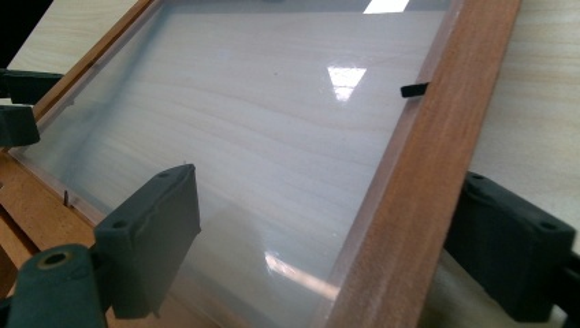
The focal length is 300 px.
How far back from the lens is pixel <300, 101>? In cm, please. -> 15.4
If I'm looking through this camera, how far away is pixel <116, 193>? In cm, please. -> 19.2
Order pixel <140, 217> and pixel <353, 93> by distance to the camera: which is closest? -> pixel <140, 217>
